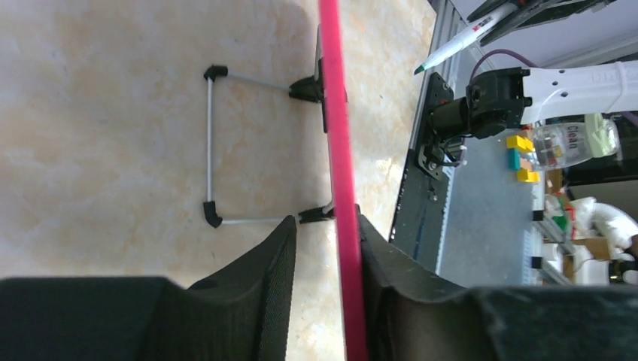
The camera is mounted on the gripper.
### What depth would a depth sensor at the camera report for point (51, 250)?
The depth is 22.6 centimeters.

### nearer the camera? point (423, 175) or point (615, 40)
It's point (423, 175).

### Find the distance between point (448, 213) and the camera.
Roughly 57.1 centimeters.

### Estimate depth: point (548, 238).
That's 88.6 centimeters.

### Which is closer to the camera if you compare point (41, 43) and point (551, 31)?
Point (41, 43), by the look of it.

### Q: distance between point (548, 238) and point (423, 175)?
It's about 59.8 centimeters.

